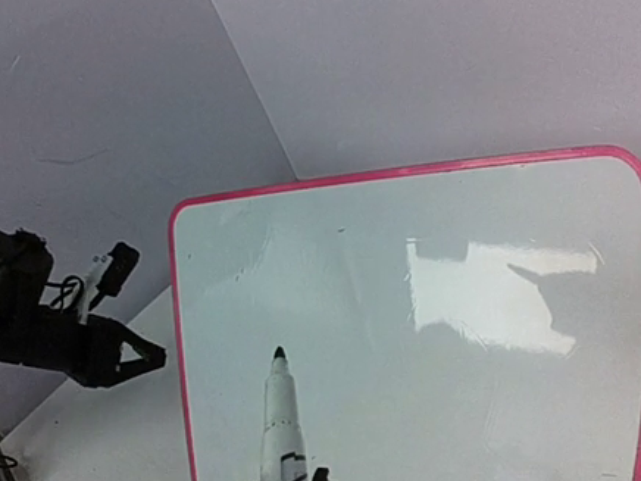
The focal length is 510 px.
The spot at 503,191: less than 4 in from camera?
No.

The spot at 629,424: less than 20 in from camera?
Yes.

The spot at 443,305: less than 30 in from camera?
Yes.

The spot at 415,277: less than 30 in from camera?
Yes.

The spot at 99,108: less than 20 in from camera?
No.

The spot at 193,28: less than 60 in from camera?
Yes.

